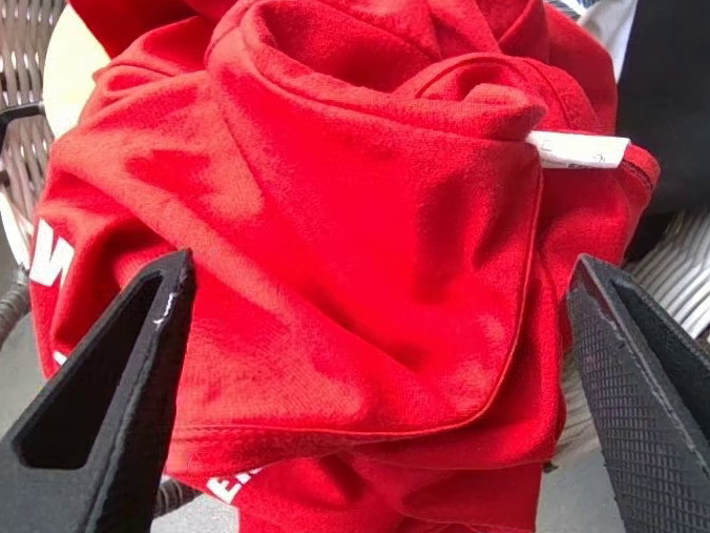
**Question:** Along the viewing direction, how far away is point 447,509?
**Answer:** The camera sees point 447,509 at a depth of 22.2 cm.

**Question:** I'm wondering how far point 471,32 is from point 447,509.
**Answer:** The vector from point 447,509 to point 471,32 has a length of 14.9 cm.

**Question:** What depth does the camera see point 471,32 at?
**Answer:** The range from the camera to point 471,32 is 20.6 cm.

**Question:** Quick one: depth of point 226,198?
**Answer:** The camera is separated from point 226,198 by 18.7 cm.

